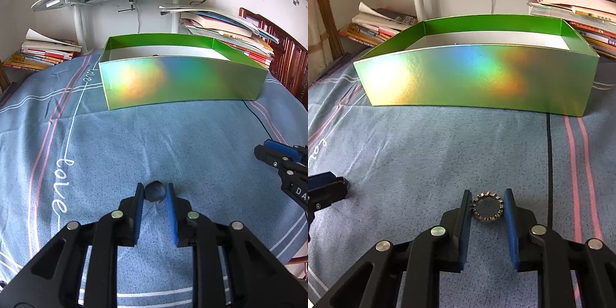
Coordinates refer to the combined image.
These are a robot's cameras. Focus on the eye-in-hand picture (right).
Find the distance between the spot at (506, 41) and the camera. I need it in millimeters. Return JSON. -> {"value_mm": 290}
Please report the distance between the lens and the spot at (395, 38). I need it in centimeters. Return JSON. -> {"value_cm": 25.0}
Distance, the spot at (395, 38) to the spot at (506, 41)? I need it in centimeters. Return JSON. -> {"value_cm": 19.5}
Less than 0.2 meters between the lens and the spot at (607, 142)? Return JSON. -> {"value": true}
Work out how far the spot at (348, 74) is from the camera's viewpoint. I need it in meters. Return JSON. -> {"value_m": 0.376}
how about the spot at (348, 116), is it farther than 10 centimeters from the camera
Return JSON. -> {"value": true}
